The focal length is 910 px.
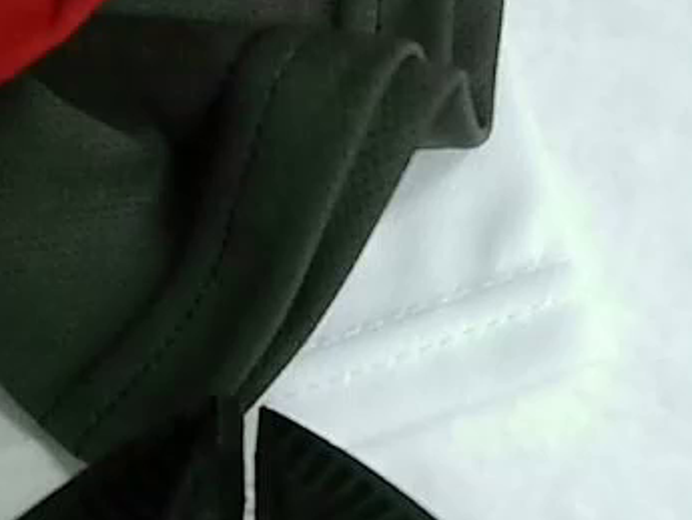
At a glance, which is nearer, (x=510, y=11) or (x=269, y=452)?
(x=269, y=452)

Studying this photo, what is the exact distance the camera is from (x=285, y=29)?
13.8 cm

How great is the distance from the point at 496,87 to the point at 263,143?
0.039m

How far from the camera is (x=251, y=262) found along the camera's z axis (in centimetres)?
13.2

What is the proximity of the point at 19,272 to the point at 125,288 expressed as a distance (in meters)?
0.016

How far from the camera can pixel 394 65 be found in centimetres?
12.7

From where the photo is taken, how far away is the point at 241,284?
133 mm

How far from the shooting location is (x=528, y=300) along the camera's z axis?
5.64 inches

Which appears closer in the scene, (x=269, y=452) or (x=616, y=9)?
(x=269, y=452)

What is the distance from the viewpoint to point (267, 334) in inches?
5.21

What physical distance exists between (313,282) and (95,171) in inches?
1.44

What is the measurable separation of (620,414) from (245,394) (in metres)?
0.057

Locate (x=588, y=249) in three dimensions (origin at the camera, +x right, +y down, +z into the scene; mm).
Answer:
(37, -1, 145)

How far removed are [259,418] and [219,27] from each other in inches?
2.37

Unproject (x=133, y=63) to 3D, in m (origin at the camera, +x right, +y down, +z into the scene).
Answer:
(-0.032, -0.030, 0.136)

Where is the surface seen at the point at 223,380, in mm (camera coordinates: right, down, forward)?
(-18, 18, 133)

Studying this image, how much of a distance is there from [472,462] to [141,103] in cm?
7.4

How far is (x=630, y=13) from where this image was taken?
0.491 feet

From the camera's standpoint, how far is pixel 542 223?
144mm

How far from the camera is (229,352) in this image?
132mm
